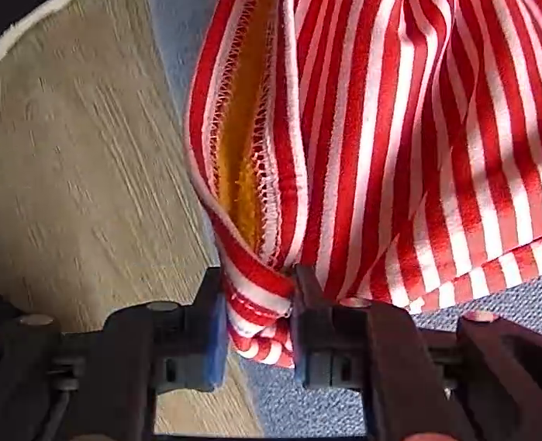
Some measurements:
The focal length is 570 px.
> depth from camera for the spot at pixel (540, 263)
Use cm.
around 16.0 centimeters
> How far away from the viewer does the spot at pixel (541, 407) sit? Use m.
around 0.061 meters
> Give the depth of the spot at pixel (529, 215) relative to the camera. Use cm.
around 15.7 centimeters
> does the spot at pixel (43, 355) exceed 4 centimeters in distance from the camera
yes
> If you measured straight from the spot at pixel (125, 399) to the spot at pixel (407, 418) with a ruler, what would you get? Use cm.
around 3.4 centimeters
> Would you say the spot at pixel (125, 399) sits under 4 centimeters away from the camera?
no
